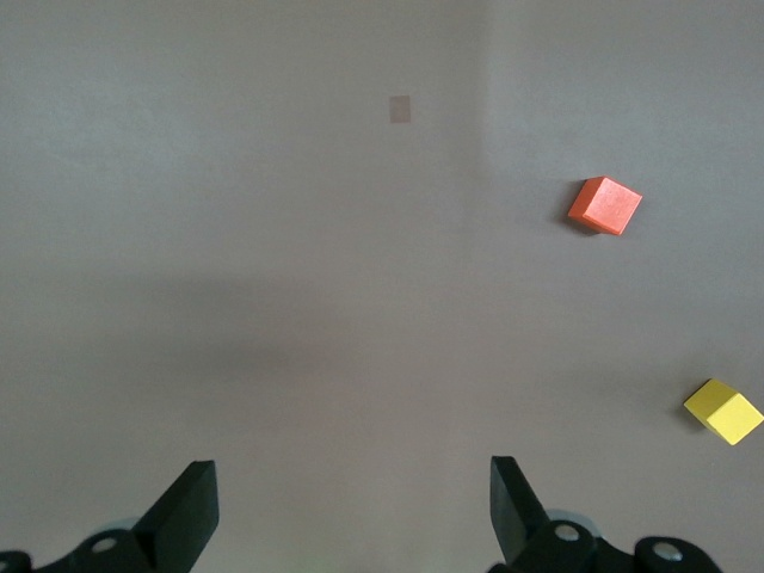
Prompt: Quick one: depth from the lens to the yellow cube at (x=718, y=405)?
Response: The depth is 55.0 centimetres.

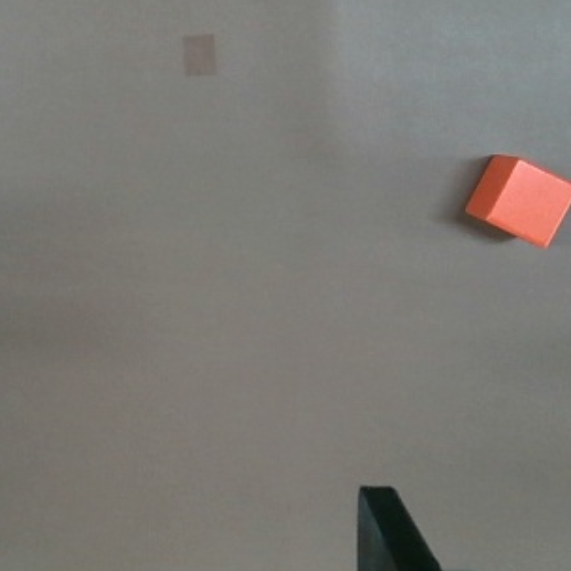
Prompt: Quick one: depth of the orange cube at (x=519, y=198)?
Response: The depth is 51.3 centimetres.

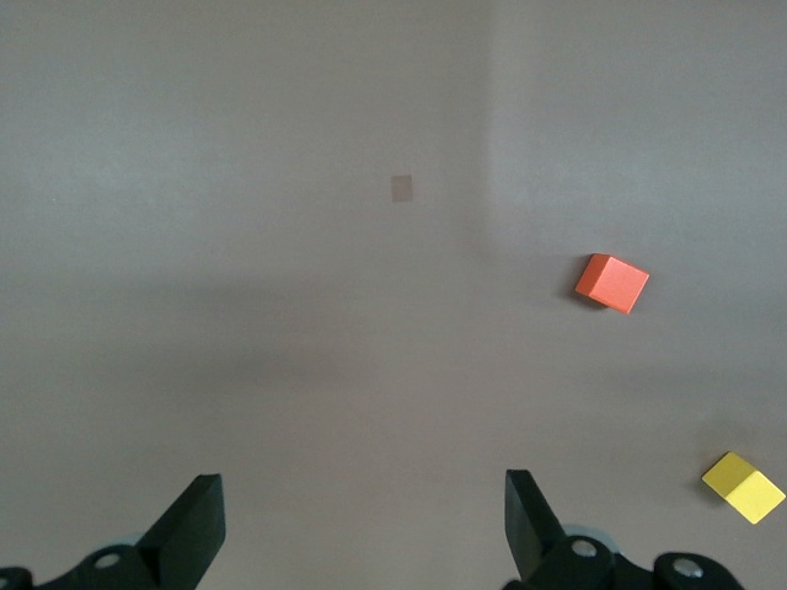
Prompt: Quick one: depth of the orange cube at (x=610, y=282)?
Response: The depth is 51.3 centimetres.

